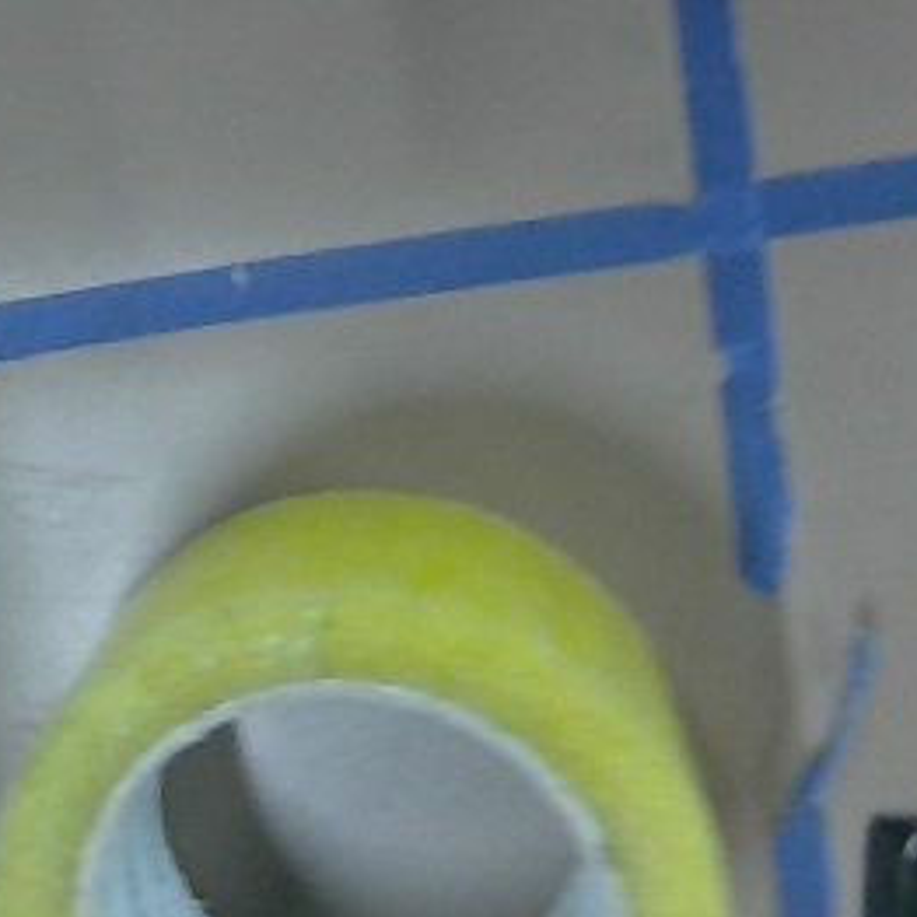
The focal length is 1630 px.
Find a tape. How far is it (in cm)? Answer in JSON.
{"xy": [421, 607], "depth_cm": 23.6}
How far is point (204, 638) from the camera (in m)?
0.239
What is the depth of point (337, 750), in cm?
29.2
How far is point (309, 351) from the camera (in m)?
0.278
